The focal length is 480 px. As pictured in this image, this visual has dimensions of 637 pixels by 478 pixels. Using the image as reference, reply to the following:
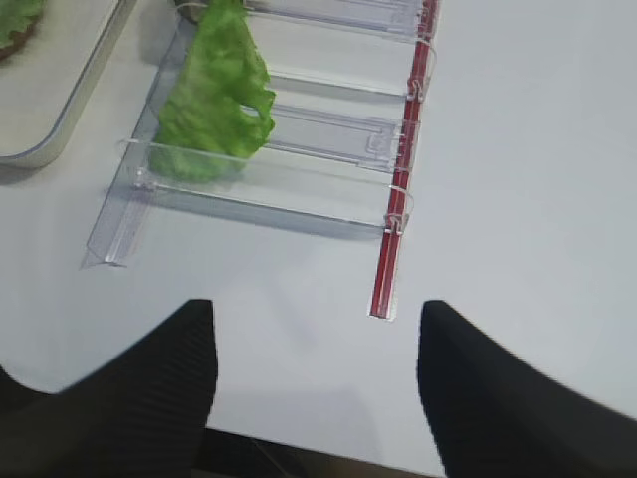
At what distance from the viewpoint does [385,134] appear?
34.0 centimetres

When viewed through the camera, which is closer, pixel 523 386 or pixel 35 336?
pixel 523 386

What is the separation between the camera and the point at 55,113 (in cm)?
34.2

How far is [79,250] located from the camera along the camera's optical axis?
304 mm

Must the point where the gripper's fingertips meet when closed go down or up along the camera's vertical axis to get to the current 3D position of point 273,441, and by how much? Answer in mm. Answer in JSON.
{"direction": "down", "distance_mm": 92}

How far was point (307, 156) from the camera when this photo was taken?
1.092ft

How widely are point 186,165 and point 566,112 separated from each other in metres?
0.27

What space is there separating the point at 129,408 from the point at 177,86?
25.0cm

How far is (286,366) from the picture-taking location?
0.911ft

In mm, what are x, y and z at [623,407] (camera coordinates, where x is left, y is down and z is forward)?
(-168, 102, 271)

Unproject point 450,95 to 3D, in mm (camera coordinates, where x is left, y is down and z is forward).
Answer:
(-94, -94, 354)

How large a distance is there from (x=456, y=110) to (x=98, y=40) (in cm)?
26.6

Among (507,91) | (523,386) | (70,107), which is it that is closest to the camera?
(523,386)

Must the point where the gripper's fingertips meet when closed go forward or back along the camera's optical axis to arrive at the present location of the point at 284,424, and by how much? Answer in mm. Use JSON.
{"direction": "forward", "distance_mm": 143}

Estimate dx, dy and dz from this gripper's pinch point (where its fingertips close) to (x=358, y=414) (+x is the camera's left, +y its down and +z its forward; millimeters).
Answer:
(-21, 80, 145)

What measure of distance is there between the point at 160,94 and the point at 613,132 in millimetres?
322

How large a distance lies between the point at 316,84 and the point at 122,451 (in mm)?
319

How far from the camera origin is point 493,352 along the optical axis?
0.298ft

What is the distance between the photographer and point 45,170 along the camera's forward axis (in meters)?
0.33

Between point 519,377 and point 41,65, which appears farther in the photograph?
point 41,65

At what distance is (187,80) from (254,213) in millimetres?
90

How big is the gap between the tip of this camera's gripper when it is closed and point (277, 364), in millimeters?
167

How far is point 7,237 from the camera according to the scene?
30.8cm

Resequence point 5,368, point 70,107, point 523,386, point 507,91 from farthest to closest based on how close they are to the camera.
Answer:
point 507,91
point 70,107
point 5,368
point 523,386

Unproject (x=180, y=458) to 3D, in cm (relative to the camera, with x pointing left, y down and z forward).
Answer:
(2.8, 4.6, 9.7)

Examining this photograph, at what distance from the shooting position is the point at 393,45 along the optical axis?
1.220 feet

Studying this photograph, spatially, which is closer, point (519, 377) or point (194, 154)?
point (519, 377)
